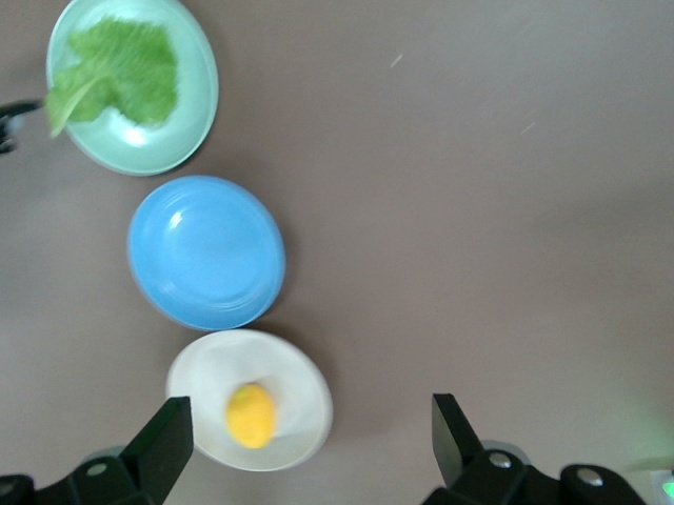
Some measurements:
<question>Which of the lemon or the plate at column 204, row 244 would throw a shadow covering less area if both stood equally far from a single light?</question>
<answer>The lemon.</answer>
<question>Could the robot's hand less easily wrap fully around the lemon than around the plate at column 204, row 244?</question>
<answer>No.</answer>
<question>Is the lettuce the wrong answer to 'which is more to the left in this image, the lettuce or the lemon?'</question>
<answer>No.</answer>
<question>Suppose the lemon and the lettuce trade spots. Would the lemon then be the one farther right in the image?</question>
<answer>No.</answer>
<question>In the picture, is moving to the plate at column 204, row 244 from the centre a move towards or away from the right edge?</question>
<answer>Away from.</answer>
